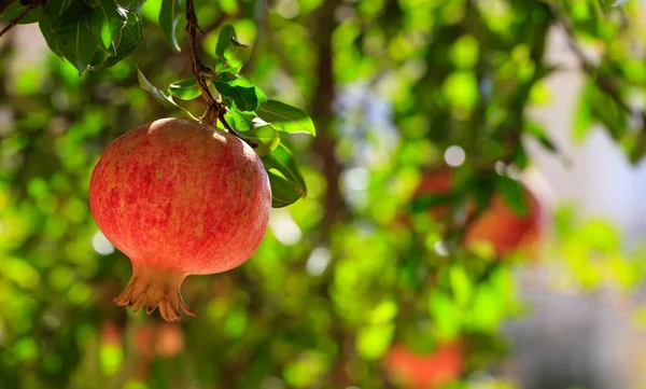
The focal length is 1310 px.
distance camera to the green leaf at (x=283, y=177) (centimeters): 72.2
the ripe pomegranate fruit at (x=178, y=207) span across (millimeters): 93
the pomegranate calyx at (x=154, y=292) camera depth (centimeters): 65.2
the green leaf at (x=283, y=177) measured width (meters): 0.017
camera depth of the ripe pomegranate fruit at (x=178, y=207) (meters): 0.612
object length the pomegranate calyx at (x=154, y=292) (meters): 0.037
